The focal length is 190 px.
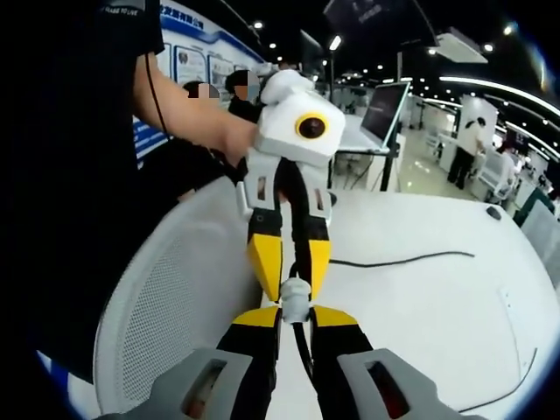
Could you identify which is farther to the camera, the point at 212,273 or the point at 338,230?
the point at 338,230

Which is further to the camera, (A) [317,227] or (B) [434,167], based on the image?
(B) [434,167]

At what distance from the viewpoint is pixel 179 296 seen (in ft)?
0.70

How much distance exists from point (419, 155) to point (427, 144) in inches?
15.77

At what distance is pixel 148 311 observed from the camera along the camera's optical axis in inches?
6.30

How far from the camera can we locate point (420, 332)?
204 mm

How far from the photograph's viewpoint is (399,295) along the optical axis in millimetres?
273

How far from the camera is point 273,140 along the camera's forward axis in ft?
0.51

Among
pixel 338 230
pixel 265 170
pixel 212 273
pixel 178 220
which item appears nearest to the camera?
pixel 265 170

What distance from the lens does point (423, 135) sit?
11.986 feet

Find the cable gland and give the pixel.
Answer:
(297, 302)

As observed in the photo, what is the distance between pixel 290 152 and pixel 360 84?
5.54 m

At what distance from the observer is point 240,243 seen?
1.118 ft

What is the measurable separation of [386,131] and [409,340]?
1.790ft

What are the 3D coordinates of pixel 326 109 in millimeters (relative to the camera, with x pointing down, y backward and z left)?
(-89, -132, -32)

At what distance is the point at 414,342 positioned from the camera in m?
0.19

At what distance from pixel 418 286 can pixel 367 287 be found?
0.371ft

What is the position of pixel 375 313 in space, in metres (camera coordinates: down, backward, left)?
(0.158, -0.252, -0.144)
